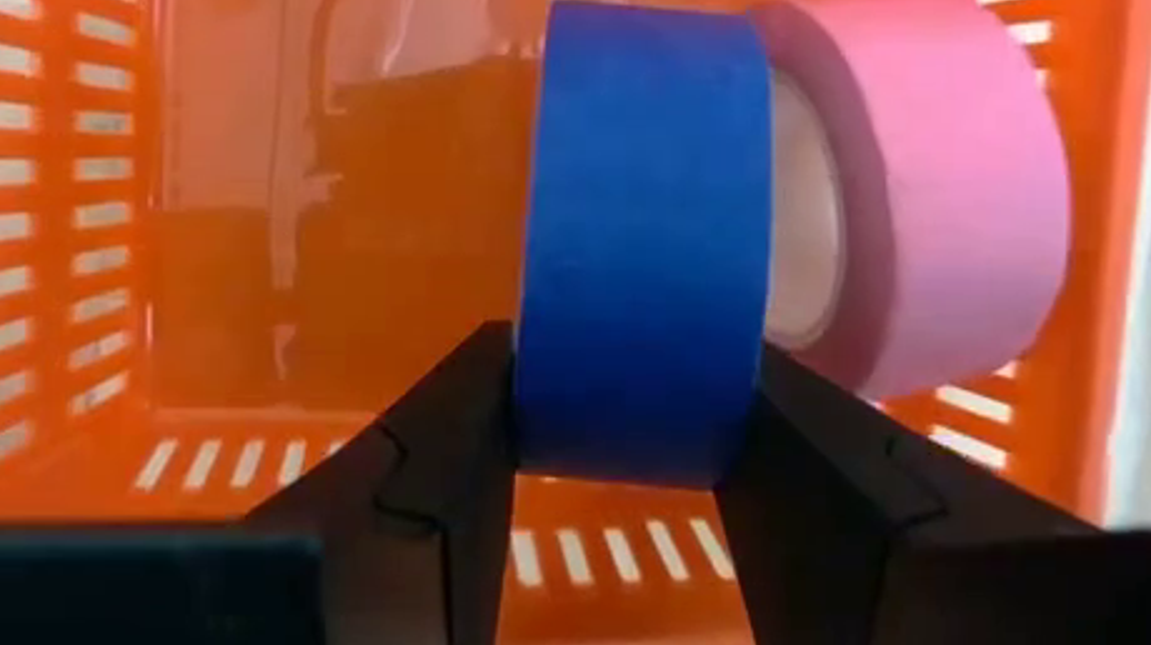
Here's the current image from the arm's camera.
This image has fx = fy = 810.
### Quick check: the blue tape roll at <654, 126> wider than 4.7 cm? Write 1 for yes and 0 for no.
0

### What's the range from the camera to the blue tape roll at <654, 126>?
That's 8.2 cm.

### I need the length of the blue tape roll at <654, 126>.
That's around 5.3 cm.

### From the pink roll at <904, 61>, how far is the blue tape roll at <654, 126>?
Roughly 3.4 cm.

